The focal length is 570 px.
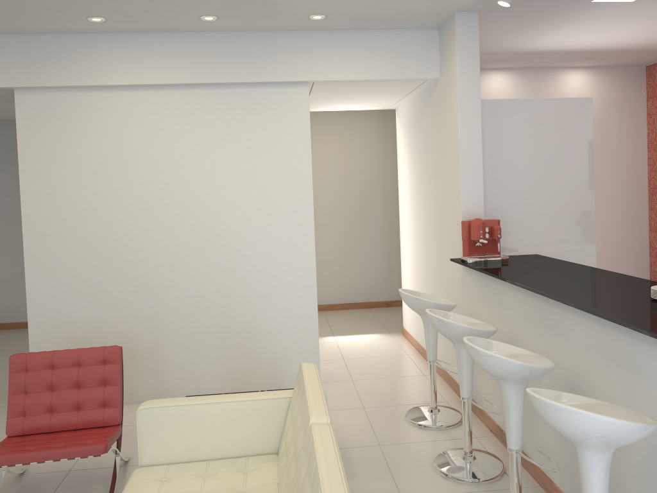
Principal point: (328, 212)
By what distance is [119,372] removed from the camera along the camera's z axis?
3.78 meters

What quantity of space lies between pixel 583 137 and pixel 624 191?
263 cm

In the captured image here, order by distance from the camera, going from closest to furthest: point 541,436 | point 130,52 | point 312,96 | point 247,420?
1. point 247,420
2. point 541,436
3. point 130,52
4. point 312,96

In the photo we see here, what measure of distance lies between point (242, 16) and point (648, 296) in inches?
135

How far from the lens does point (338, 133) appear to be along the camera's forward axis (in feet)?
27.9

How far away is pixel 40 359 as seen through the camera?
146 inches

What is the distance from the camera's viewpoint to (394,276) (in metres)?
8.67

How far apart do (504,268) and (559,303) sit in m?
0.89

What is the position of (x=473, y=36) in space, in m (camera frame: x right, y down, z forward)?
(1.17, -1.42, 4.58)

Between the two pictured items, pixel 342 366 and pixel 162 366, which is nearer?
pixel 162 366

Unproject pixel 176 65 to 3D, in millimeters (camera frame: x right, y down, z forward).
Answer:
(-1290, -1255, 4827)

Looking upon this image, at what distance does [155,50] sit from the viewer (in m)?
4.81

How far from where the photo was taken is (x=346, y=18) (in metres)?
4.63

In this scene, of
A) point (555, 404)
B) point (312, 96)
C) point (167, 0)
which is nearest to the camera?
point (555, 404)

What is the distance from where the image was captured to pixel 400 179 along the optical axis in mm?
6786

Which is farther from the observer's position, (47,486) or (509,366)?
(47,486)

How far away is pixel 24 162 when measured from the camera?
482cm

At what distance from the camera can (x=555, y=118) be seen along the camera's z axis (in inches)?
191

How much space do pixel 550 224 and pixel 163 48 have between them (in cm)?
362

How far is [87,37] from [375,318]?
16.7 feet

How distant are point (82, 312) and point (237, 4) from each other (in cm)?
289

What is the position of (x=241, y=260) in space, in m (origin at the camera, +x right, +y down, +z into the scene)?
(-0.77, 0.42, 5.02)

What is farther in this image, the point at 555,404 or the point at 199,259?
the point at 199,259
